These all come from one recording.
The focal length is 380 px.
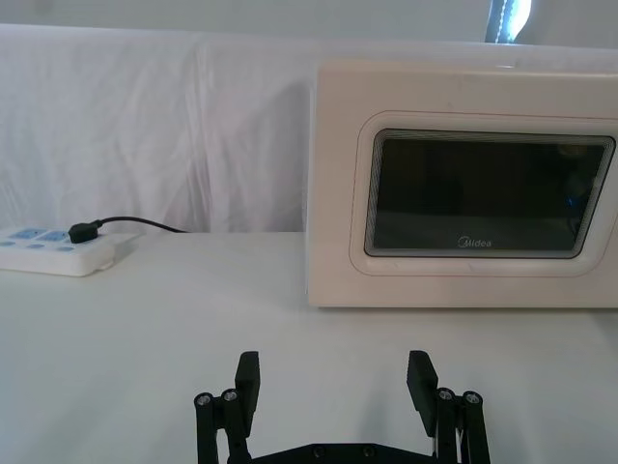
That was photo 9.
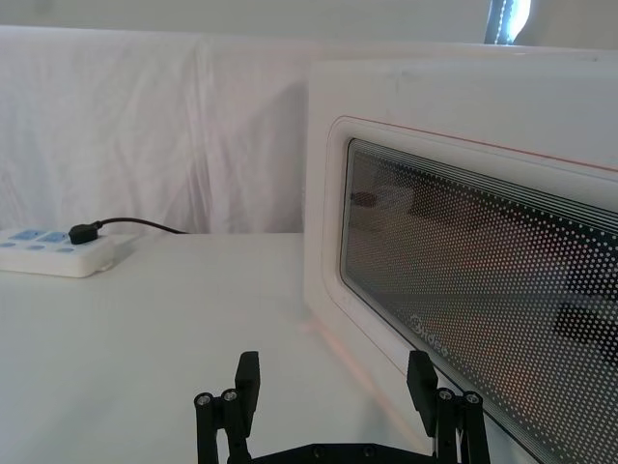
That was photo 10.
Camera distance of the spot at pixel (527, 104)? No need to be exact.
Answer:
About 16 cm
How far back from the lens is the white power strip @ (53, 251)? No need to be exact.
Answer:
About 48 cm
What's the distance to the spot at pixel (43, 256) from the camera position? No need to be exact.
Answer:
About 48 cm
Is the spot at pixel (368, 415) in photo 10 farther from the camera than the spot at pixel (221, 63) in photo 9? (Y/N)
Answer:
N
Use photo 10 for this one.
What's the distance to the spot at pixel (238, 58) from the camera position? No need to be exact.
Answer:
About 59 cm
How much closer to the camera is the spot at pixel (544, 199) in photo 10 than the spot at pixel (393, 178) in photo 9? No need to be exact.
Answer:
19 cm
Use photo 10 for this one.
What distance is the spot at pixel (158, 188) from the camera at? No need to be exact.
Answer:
About 65 cm
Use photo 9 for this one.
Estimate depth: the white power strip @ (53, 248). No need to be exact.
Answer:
About 48 cm
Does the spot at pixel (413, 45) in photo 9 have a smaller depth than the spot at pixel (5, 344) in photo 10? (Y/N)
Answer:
N
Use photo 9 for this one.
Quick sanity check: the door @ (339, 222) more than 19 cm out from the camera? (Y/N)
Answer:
Y
